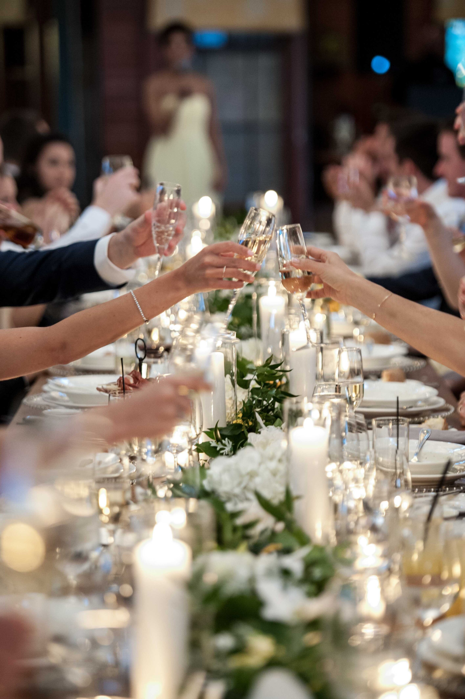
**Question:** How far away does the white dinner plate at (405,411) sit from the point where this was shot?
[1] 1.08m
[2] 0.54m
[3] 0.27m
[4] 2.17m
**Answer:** 4

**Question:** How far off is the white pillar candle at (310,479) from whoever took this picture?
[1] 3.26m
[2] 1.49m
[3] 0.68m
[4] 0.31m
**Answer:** 2

